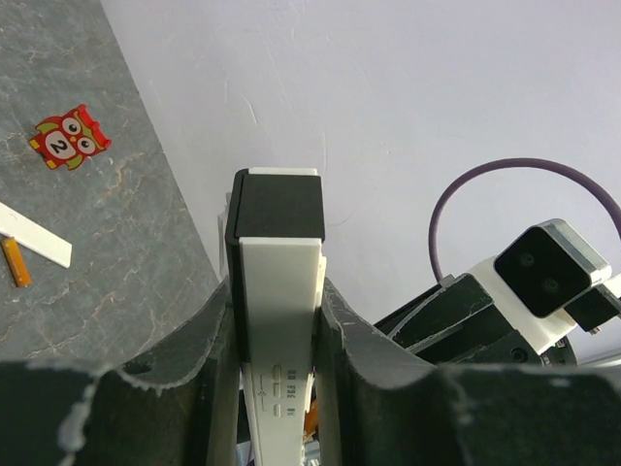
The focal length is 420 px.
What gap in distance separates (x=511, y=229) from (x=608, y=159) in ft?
0.619

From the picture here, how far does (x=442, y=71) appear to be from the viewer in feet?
2.401

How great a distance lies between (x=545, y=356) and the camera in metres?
0.282

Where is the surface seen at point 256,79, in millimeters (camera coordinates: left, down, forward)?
(100, -283, 763)

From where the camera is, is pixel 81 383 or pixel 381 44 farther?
pixel 381 44

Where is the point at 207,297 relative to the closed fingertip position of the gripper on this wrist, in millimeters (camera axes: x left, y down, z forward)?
(162, 88, 539)

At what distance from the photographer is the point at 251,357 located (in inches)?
4.70

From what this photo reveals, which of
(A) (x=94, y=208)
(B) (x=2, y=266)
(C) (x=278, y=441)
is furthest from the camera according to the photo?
(A) (x=94, y=208)

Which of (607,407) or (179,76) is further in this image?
(179,76)

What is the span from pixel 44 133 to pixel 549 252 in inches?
17.82

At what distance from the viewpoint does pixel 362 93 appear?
75.1cm

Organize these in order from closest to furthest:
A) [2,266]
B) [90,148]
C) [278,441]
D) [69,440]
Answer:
[69,440], [278,441], [2,266], [90,148]

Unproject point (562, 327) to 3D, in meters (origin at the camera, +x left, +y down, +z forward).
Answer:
(-0.140, 0.053, 0.240)

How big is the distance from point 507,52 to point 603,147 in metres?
0.225

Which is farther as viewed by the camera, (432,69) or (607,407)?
(432,69)

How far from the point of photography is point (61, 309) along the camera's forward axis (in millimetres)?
375

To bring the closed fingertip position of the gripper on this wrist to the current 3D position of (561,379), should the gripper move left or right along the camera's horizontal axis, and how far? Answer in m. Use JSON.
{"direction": "right", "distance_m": 0.032}

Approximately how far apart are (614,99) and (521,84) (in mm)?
148

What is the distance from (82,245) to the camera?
1.434ft

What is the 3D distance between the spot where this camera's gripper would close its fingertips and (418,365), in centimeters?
7.8

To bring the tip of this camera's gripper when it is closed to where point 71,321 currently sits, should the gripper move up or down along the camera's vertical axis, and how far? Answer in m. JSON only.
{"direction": "down", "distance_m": 0.065}

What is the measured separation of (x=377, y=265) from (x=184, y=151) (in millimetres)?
424

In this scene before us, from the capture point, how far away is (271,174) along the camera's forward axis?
0.108 m

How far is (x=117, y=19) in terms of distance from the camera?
2.421 feet

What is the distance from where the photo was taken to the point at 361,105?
2.473 ft

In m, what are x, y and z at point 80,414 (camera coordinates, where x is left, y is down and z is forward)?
(0.018, 0.014, 0.031)

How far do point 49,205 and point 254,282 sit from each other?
0.402 meters
